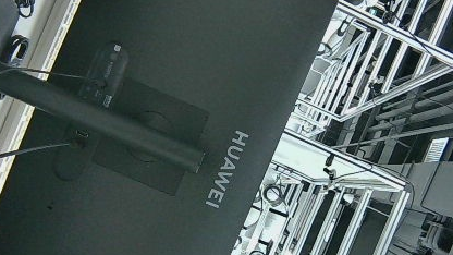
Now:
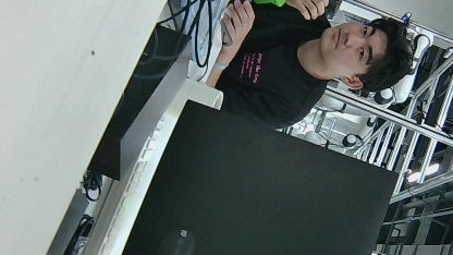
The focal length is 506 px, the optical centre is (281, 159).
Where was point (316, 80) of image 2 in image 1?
out of view
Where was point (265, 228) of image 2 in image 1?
[200, 47]
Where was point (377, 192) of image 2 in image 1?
[314, 17]
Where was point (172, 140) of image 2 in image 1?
out of view
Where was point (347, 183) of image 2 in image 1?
[286, 6]
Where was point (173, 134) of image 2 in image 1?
out of view
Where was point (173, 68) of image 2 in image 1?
out of view
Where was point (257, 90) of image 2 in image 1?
out of view
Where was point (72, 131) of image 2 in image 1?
out of view
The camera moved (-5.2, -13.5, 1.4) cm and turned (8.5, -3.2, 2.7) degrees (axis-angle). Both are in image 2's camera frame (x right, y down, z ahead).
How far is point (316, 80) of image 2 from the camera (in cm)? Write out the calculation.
Match in image 1: out of view, so can't triangulate
Depth by eye ≈ 147.6 cm
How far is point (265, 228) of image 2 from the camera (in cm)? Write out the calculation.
Match in image 1: (200, 47)
Lens distortion: small
With the camera's turn undone = (200, 47) rotated by (-8.5, 3.2, -2.7) degrees = (227, 127)
Shift in y = 127 - 228 = -101 px
Pixels from centre = 127 - 159 = -32 px
Depth = (focal length · move down - pixels from centre · move ahead) / shift = (506 · (-13.5) - (-32) · 1.4) / (-101) = (-6831 - (-44.8)) / (-101) = -6786.2 / (-101) = 67.2 cm
